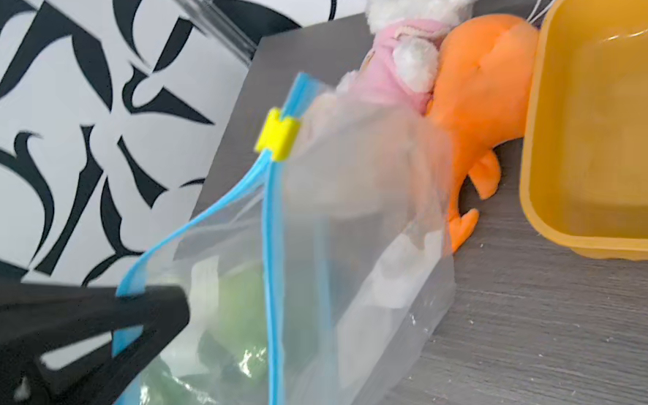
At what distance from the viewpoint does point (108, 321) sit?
0.20 metres

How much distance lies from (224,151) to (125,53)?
20.2 centimetres

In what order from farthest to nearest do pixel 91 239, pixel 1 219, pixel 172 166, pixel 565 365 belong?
1. pixel 172 166
2. pixel 91 239
3. pixel 1 219
4. pixel 565 365

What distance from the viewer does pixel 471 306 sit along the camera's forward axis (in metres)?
0.44

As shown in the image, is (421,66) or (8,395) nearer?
(8,395)

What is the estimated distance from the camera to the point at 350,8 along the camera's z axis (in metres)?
0.74

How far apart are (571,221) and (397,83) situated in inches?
8.18

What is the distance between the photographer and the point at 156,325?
215 mm

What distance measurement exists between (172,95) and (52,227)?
266mm

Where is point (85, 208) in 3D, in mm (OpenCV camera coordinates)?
(-345, 9, 772)

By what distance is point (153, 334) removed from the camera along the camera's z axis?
0.21 metres

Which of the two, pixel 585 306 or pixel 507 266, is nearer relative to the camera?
pixel 585 306

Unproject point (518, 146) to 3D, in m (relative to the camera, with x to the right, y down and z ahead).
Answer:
(0.196, -0.052, 0.474)

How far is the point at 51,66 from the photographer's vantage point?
737mm

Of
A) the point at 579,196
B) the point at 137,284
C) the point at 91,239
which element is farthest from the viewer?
the point at 91,239

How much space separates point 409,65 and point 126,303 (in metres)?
0.33

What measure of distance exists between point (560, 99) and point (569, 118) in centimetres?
1.9

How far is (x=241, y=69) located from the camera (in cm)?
94.8

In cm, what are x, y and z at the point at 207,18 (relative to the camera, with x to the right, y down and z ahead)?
(-19.3, -29.2, 87.5)

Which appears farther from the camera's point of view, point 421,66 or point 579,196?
point 421,66

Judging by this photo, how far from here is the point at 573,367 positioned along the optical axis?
14.38 inches

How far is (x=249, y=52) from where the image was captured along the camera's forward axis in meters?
0.93

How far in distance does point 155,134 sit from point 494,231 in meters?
0.60
